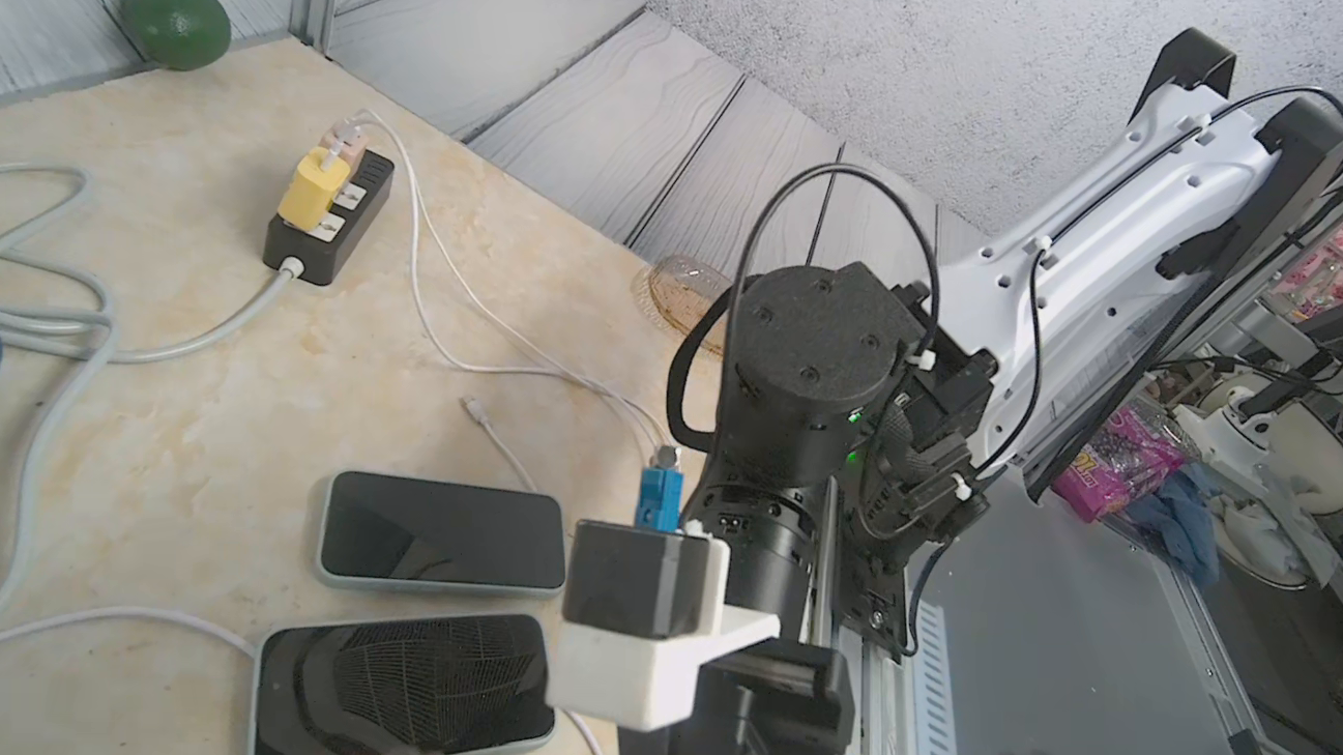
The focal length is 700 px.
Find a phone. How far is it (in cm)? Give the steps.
Position in the image: (407, 534)
Edges: (438, 590), (445, 483)
Span in the image = sqrt((445 - 438)^2 + (590 - 483)^2) = 107 px
Actual span: about 6.5 cm
Distance = focal length * actual span / span in the image = 700 * 6.5 / 107 = 42.5 cm
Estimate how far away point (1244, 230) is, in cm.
36.3
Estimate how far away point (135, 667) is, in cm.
31.6
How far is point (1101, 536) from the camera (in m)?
0.868
